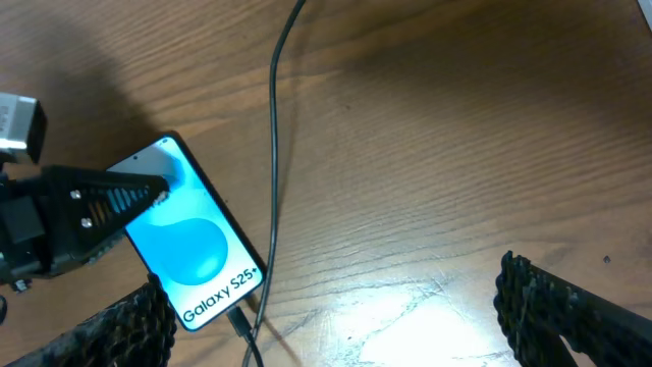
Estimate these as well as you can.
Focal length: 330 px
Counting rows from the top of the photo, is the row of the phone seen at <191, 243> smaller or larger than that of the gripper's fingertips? smaller
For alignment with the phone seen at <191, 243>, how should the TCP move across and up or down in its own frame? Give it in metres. 0.116 meters to the left; 0.096 meters down
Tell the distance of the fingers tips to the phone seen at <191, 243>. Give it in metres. 0.224 meters
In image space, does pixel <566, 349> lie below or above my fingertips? below
